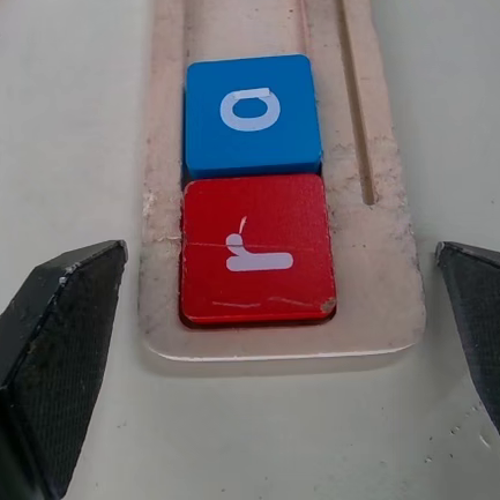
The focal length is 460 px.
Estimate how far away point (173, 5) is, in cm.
12.5
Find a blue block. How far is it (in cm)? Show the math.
Location: (252, 110)
Opposite edges: (186, 119), (317, 113)
Size in the image = sqrt((317 - 186)^2 + (119 - 113)^2) = 131 px
Physical size: about 2.9 cm
Distance from the camera = focal length * physical size / size in the image = 460 * 2.9 / 131 = 10.2 cm
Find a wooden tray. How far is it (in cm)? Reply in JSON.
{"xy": [248, 0], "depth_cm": 12.7}
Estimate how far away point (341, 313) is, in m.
0.09
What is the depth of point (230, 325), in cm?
9.0
